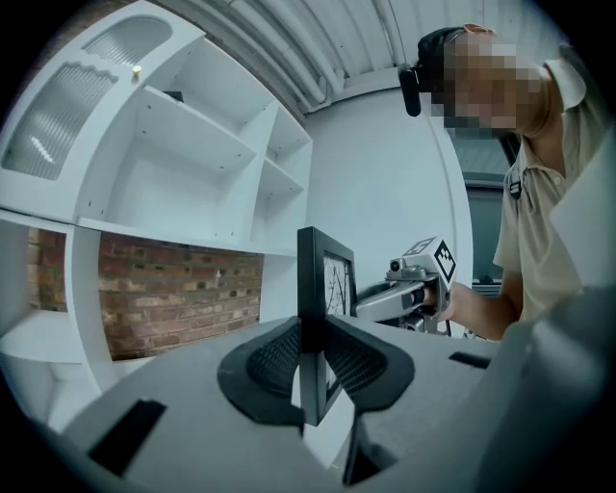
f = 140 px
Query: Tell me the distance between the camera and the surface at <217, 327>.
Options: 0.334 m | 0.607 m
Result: 0.607 m
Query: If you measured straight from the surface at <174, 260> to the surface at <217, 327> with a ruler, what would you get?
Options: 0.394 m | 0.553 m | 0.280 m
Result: 0.394 m
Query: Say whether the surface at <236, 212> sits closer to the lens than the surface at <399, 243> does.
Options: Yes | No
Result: Yes
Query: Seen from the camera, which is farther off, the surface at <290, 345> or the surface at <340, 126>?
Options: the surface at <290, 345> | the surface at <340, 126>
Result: the surface at <340, 126>
